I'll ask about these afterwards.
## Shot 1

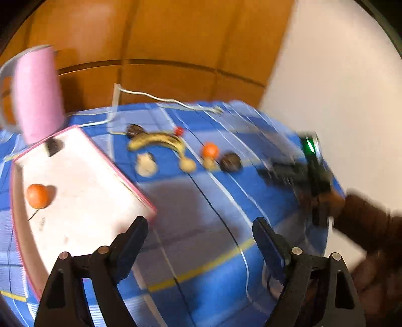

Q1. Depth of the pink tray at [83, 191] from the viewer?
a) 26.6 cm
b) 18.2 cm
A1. b) 18.2 cm

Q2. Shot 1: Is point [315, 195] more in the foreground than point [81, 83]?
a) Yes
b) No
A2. a) Yes

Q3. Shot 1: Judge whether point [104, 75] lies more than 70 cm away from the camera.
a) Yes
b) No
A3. b) No

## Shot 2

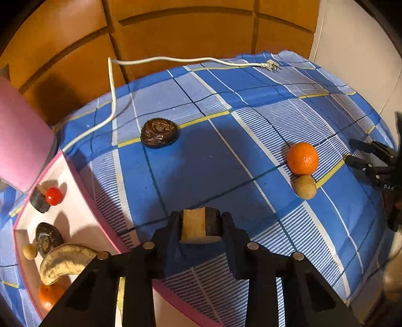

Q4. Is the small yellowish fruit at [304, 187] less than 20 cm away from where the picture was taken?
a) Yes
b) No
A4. a) Yes

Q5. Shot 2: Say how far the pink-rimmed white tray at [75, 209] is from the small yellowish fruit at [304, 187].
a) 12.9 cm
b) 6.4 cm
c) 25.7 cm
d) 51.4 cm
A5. c) 25.7 cm

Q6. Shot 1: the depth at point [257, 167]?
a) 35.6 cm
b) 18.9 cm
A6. a) 35.6 cm

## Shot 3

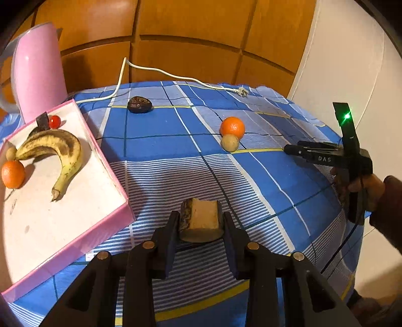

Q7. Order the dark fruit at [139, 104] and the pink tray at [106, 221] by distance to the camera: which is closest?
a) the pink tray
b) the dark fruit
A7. a) the pink tray

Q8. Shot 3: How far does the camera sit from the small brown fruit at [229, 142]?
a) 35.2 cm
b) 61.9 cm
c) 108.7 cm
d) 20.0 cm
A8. d) 20.0 cm

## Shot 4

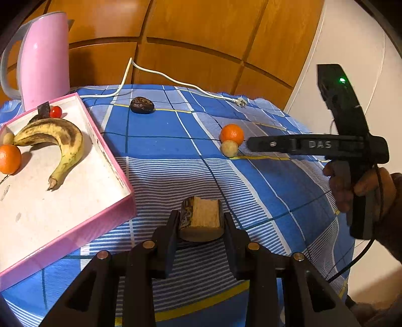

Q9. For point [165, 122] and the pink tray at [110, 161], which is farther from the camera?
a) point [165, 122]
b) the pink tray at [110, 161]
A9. a) point [165, 122]

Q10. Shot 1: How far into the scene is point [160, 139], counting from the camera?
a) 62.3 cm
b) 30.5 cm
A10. b) 30.5 cm

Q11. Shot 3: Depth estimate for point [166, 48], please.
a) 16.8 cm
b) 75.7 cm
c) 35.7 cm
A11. c) 35.7 cm

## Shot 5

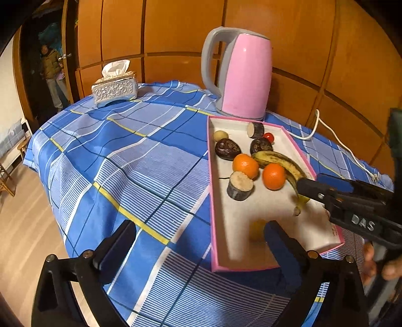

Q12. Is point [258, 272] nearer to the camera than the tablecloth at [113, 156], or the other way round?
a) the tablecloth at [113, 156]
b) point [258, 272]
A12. b) point [258, 272]

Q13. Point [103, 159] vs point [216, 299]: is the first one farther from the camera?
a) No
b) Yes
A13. b) Yes

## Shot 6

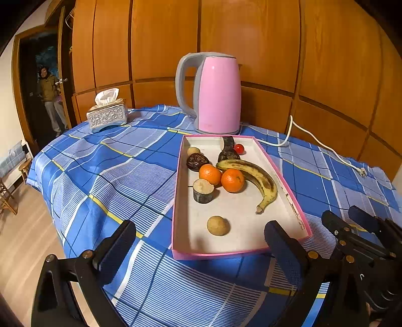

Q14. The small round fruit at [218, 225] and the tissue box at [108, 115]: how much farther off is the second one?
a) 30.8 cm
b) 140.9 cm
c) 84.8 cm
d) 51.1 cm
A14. a) 30.8 cm

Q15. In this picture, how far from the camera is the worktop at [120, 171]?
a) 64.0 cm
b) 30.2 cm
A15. b) 30.2 cm

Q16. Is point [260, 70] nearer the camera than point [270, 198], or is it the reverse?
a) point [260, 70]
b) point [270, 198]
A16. b) point [270, 198]

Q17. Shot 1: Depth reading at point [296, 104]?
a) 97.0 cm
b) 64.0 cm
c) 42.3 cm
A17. b) 64.0 cm

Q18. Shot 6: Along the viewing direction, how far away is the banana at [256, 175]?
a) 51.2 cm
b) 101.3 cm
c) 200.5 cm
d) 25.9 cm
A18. d) 25.9 cm

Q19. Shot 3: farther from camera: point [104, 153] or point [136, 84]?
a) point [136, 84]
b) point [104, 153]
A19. a) point [136, 84]

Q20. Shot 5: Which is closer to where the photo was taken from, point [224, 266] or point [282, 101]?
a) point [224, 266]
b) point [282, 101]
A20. a) point [224, 266]

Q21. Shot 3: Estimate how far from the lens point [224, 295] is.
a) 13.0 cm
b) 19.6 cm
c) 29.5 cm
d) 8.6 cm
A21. d) 8.6 cm

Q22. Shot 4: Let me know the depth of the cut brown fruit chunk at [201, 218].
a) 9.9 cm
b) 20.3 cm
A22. a) 9.9 cm

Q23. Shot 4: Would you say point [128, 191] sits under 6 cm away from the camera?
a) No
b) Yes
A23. a) No

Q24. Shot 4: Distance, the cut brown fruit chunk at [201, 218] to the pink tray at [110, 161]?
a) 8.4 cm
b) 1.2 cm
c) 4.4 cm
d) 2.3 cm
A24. a) 8.4 cm

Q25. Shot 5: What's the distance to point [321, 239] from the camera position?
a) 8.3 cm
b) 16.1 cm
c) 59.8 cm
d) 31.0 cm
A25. b) 16.1 cm

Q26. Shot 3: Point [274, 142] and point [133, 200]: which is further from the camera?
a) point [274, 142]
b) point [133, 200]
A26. a) point [274, 142]

